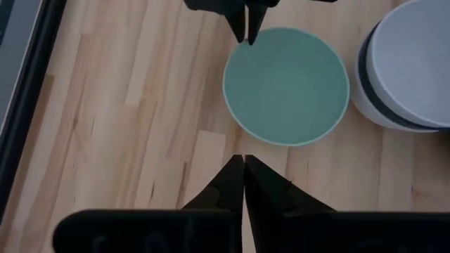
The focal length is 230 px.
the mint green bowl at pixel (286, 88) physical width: 0.15 m
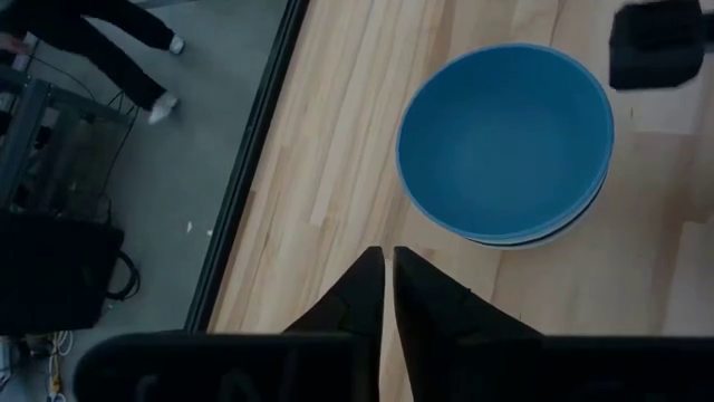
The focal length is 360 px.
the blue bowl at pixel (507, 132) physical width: 0.14 m
